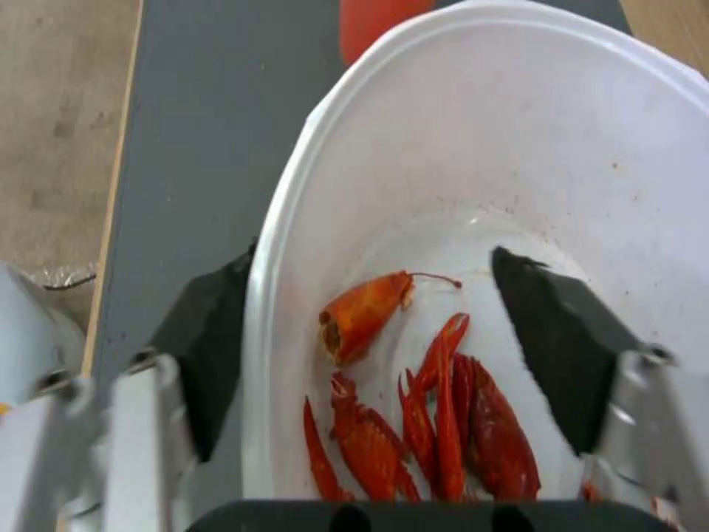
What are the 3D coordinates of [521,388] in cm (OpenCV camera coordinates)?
(9.2, 5.2, 19.8)

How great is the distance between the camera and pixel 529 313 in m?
0.107

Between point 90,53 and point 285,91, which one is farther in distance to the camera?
point 90,53

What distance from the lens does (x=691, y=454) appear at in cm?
6.1

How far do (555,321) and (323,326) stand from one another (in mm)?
106

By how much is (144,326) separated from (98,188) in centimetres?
100.1

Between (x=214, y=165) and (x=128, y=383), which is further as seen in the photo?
(x=214, y=165)

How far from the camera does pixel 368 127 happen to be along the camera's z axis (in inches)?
5.98

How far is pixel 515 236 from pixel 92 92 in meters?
1.268

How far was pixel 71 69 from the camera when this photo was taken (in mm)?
1072

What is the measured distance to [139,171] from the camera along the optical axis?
20.8 centimetres

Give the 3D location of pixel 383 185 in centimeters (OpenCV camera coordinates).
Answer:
(1.5, -3.1, 18.6)

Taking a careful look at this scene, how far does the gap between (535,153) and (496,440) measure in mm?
117

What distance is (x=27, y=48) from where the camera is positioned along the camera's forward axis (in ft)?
3.527

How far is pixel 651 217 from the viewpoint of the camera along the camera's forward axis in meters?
0.178

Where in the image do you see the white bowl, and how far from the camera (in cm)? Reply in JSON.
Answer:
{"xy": [473, 148], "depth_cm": 19.8}

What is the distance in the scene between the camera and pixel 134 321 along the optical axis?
183 mm

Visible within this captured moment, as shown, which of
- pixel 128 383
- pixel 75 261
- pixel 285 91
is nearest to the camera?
pixel 128 383
